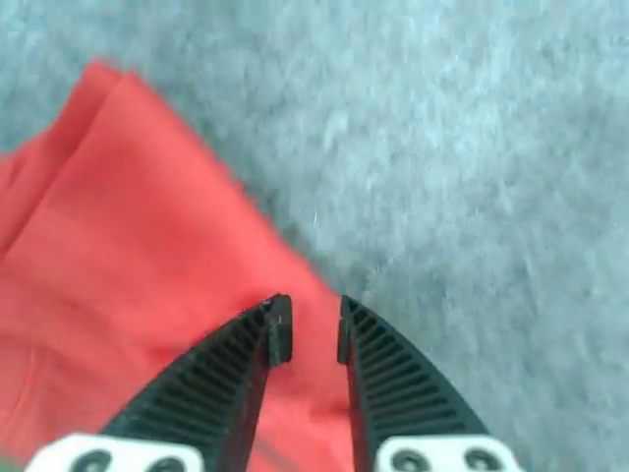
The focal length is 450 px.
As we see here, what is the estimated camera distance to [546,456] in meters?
0.186

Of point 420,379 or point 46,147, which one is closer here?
point 420,379

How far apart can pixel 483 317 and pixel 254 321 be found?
0.327ft

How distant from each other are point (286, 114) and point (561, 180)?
0.102m

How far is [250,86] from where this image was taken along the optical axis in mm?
154

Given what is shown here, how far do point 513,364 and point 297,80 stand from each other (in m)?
0.137

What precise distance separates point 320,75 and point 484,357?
12.4 cm

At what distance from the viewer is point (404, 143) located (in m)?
0.159

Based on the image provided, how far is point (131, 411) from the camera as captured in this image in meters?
0.082

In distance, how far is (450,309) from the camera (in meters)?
0.172

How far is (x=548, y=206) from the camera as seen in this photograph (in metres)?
0.165

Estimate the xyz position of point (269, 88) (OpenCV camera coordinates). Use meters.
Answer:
(-0.014, -0.049, 0.154)

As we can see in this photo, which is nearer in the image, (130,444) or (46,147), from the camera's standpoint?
(130,444)

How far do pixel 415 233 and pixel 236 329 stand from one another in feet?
0.269

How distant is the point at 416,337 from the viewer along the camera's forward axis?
0.174 m

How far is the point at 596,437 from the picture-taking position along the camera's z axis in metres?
0.185

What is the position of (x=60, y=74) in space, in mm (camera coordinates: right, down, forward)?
(-85, -53, 153)

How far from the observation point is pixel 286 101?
155mm

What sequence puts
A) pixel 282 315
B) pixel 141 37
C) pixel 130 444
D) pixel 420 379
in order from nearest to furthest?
pixel 130 444
pixel 420 379
pixel 282 315
pixel 141 37

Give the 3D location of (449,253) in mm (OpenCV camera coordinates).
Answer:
(52, 9, 167)

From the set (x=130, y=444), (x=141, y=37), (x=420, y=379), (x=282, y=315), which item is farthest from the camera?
(x=141, y=37)

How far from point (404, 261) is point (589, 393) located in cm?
9.6

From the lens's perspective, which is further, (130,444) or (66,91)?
(66,91)
